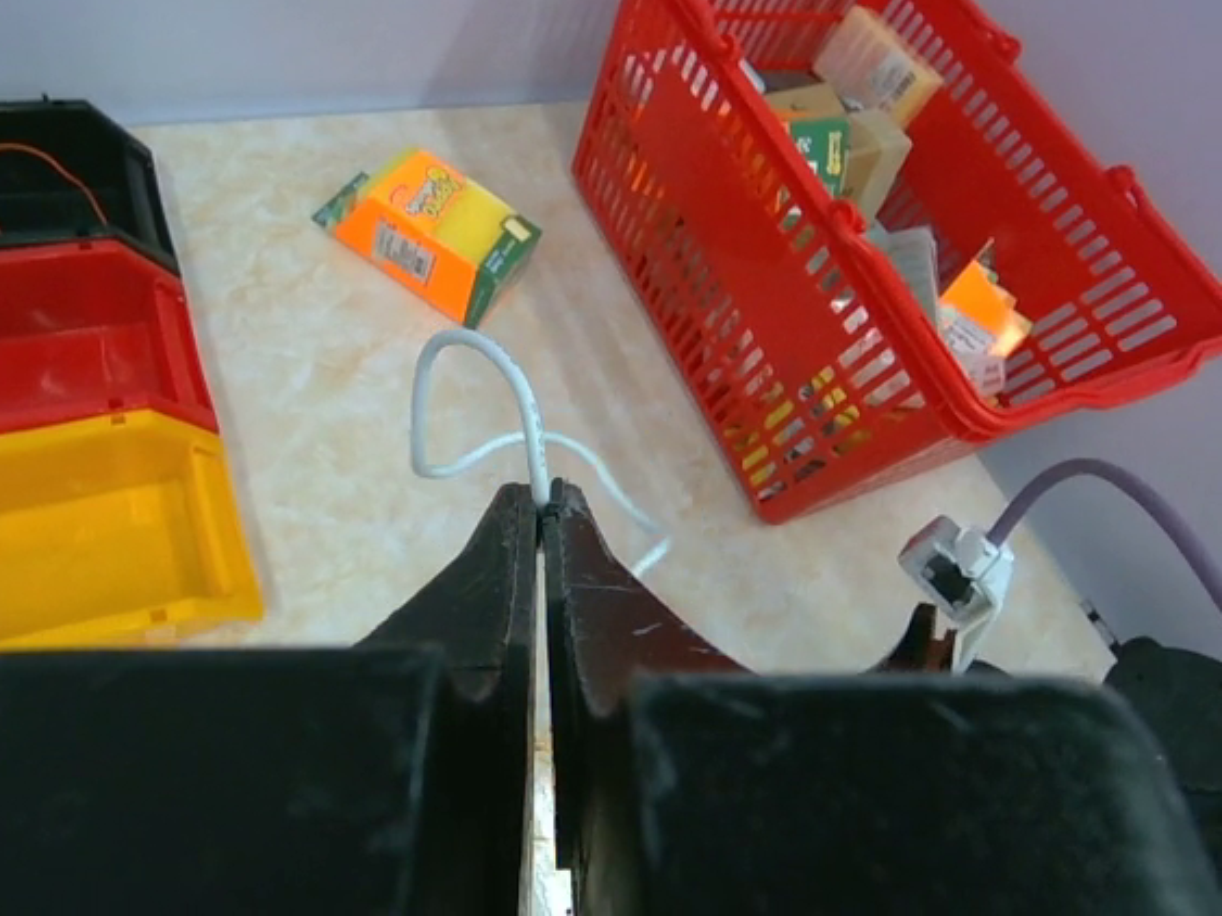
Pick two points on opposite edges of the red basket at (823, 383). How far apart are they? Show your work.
Real span ≈ 35.5 cm
Edge pixels: (640, 294), (1026, 82)
Span in the image = √((1026 - 640)² + (294 - 82)²) = 440 px
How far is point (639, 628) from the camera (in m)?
0.08
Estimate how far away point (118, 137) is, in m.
0.59
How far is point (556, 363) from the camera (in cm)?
68.1
